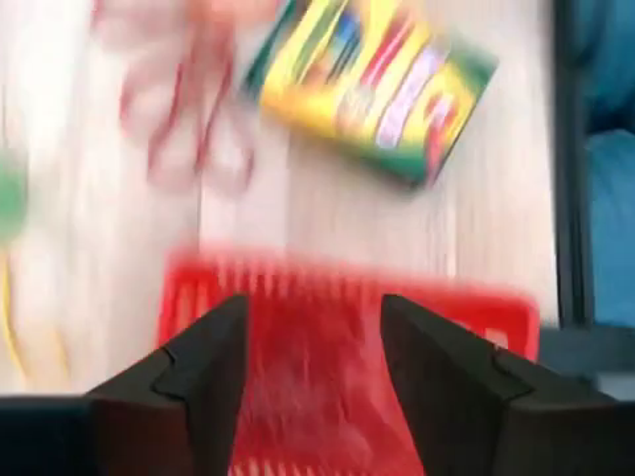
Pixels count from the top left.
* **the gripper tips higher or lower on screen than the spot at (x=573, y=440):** higher
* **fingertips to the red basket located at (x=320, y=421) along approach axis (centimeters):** 7.7
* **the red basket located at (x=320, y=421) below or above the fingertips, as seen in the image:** below
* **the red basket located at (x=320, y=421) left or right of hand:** right
